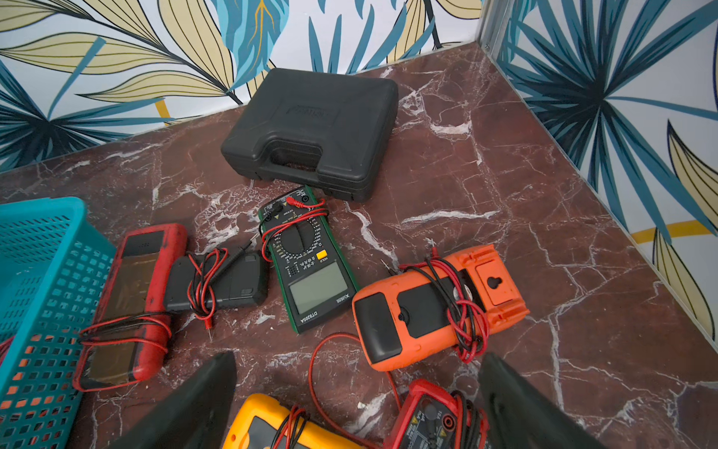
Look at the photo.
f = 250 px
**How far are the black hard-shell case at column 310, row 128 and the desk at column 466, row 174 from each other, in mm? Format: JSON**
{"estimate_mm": 237}

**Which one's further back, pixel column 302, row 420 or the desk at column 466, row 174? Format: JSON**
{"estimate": "desk at column 466, row 174"}

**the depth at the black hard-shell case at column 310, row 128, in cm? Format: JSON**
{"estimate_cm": 36.4}

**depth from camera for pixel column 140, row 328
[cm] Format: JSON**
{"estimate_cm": 29.2}

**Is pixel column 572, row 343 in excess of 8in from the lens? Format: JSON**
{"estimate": true}

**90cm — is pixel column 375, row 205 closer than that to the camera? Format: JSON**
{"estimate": true}

